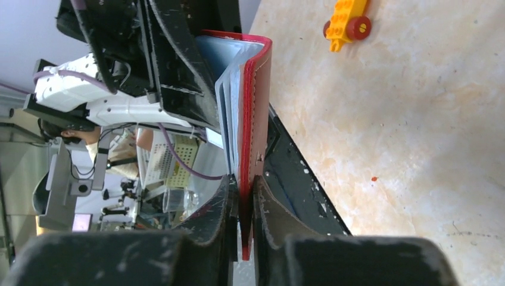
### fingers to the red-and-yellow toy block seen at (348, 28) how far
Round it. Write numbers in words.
ten inches

